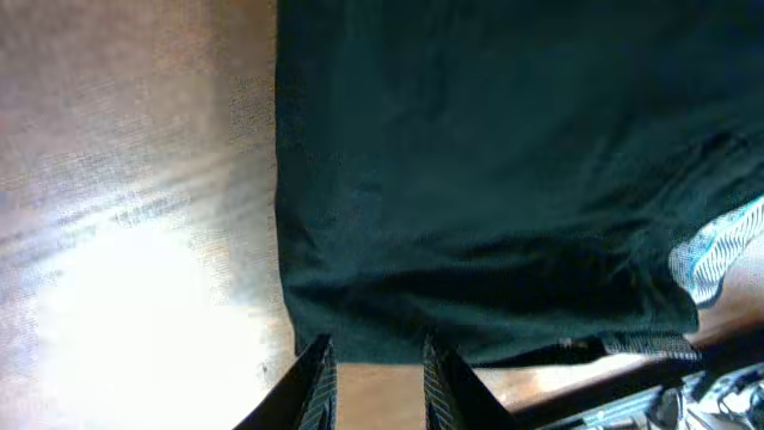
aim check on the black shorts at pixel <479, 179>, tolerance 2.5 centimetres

no

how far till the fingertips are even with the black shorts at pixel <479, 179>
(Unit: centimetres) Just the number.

8.8

